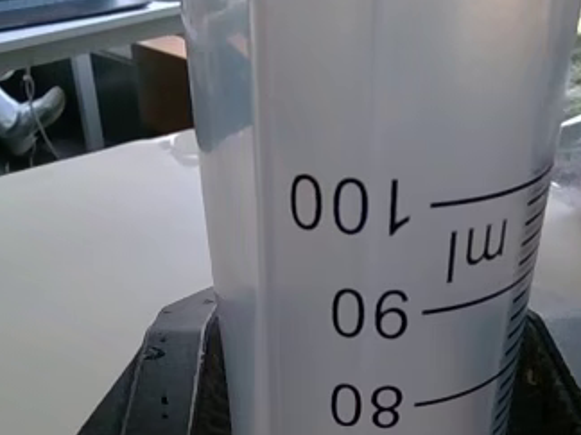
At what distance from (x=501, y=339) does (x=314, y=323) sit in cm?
1.9

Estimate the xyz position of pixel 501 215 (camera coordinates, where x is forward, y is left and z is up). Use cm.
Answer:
(6.4, -1.9, 0.0)

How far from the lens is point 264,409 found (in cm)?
7.3

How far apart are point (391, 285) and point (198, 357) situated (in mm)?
22

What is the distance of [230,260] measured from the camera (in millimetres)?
70

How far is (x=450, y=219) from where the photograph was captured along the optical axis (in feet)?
0.203

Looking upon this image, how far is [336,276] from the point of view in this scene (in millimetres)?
63

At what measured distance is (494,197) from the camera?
63mm

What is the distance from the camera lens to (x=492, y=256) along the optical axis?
6.5 cm

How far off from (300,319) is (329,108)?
20mm

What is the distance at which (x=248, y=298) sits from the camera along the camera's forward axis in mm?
69

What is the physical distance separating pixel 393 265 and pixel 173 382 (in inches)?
0.96

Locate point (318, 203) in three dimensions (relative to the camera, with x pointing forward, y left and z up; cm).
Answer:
(6.2, -0.2, 0.1)

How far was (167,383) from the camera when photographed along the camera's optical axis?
0.068 m

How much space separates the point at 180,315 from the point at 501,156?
3.8 centimetres

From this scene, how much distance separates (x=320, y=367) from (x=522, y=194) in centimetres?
2.4

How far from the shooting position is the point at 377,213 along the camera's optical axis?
6.1cm

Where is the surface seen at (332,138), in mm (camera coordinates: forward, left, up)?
(60, -3, 6)
